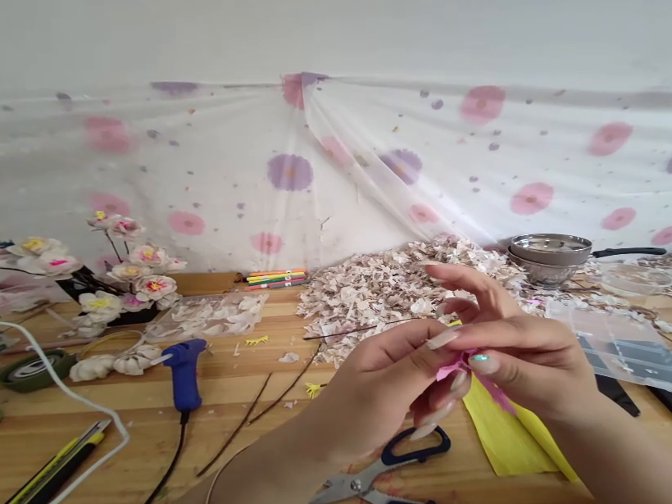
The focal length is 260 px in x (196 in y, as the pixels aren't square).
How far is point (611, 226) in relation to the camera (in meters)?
0.566

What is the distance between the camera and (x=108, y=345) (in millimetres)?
532

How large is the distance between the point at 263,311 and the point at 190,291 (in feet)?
0.729

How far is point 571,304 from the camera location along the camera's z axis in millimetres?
445

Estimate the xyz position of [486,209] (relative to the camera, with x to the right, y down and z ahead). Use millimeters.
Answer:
(352, -131, 560)

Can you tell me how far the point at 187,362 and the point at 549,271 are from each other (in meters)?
0.706

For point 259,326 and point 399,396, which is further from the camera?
point 259,326

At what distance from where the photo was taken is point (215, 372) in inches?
16.75

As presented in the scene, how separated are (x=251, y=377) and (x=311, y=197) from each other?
0.452 m

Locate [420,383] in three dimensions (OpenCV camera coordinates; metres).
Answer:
(0.040, 0.083, 0.113)

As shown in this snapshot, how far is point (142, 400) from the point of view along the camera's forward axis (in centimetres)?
39.4

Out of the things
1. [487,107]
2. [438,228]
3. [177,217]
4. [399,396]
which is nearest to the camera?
[399,396]

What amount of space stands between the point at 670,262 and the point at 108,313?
1.270 m

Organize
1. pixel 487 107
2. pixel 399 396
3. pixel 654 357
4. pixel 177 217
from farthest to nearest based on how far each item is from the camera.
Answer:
pixel 177 217 > pixel 487 107 > pixel 654 357 > pixel 399 396

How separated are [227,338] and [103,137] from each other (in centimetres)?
52.0

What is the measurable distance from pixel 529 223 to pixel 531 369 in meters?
0.614

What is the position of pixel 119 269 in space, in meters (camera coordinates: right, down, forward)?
(-0.370, 0.043, 0.502)

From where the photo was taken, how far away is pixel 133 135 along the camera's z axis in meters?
0.523

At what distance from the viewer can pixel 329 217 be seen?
1.961 ft

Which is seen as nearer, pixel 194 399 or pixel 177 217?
pixel 194 399

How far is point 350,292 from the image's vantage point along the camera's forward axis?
1.730 ft

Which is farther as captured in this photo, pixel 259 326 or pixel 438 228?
pixel 438 228

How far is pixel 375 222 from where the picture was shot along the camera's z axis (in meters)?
0.598
